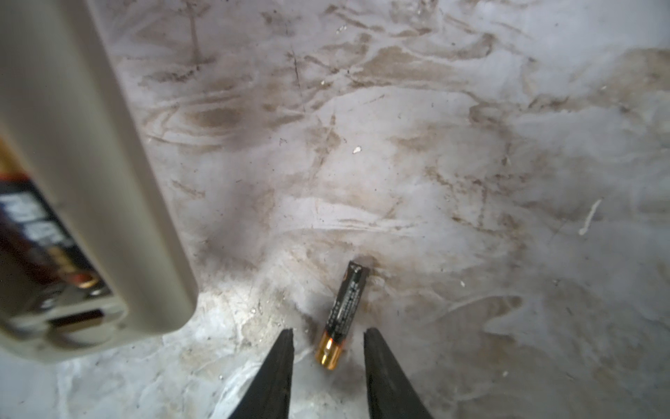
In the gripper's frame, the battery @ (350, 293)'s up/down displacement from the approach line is 8 millimeters up.
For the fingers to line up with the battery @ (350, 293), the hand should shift 10 millimeters right.
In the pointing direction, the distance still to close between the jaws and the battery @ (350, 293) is 16 millimeters.
